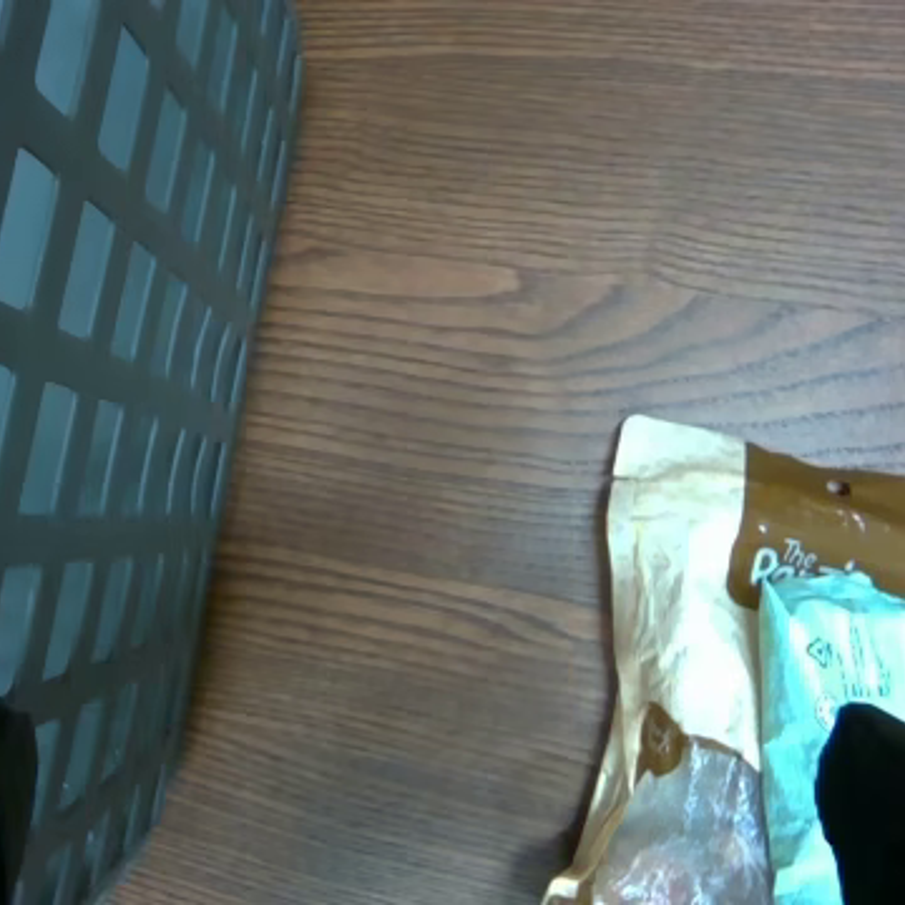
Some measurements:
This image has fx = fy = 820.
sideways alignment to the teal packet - right 14 centimeters
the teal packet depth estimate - 25 centimeters
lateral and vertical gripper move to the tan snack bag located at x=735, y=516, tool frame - right 11 centimeters, down 7 centimeters
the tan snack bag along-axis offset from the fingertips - 17 centimeters
